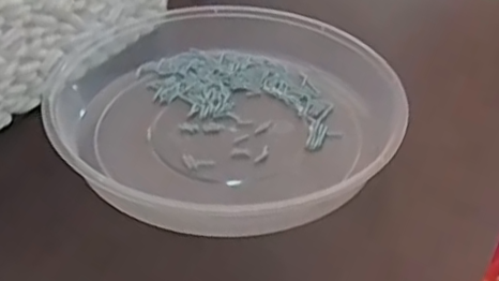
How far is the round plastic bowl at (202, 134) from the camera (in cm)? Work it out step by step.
Edges: (41, 120), (409, 120)
Actual size ≈ 25.8 cm
Size in pixels = 409 - 41 = 368 px
Focal length ≈ 690 px
Depth = focal length · actual size / size in pixels = 690 · 25.8 / 368 = 48.4 cm
